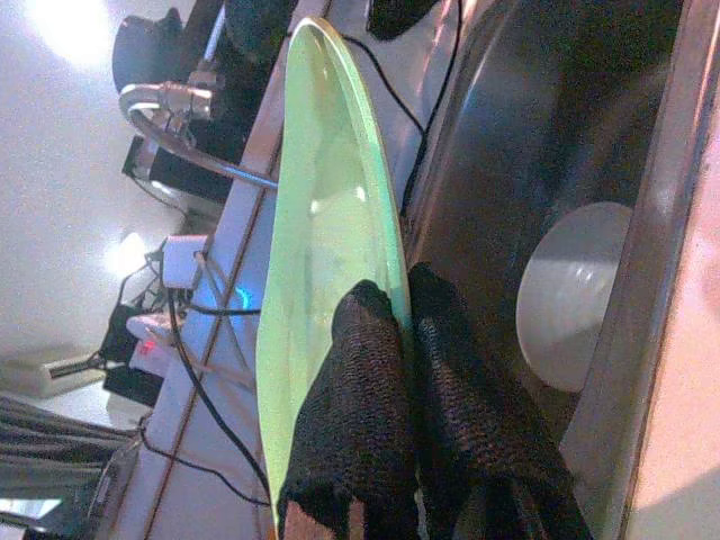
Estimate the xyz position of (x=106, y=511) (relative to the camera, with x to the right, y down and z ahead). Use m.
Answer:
(-0.288, 0.271, 0.520)

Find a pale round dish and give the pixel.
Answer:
(575, 293)

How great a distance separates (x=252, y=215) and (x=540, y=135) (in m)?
0.37

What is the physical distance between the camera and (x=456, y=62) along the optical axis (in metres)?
0.62

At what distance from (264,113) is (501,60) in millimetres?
297

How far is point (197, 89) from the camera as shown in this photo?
0.37 meters

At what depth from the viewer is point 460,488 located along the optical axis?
5.8 cm

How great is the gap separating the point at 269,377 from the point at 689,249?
0.20 meters

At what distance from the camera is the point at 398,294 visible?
8.5 centimetres

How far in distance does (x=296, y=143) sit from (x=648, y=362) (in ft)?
0.55

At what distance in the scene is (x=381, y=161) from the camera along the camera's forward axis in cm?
9.5

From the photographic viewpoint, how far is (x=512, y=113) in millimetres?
537

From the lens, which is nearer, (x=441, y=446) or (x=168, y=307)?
(x=441, y=446)

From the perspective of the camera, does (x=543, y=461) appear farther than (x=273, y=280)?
No

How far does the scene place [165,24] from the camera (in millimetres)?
700

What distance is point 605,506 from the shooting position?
14.5cm

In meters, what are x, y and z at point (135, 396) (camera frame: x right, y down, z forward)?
(-0.302, 0.165, 0.617)

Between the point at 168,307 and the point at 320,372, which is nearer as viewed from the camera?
the point at 320,372
